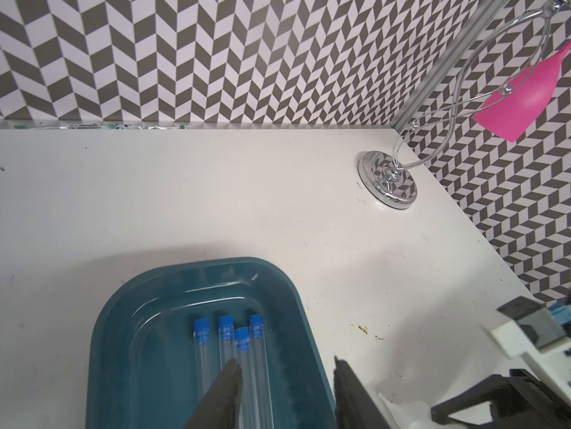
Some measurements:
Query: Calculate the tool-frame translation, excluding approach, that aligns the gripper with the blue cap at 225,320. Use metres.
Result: Left: 0.053m and down: 0.113m.
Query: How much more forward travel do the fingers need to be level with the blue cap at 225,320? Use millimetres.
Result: 127mm.
